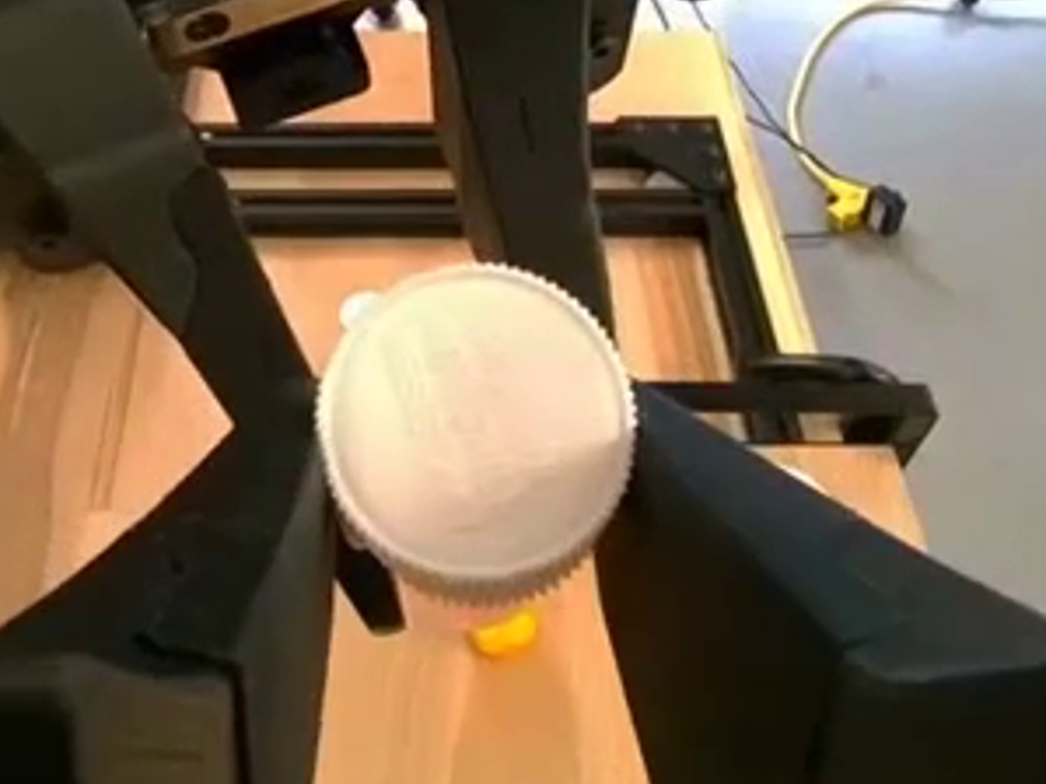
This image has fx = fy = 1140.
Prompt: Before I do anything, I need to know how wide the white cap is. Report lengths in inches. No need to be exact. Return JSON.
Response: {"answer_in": 1}

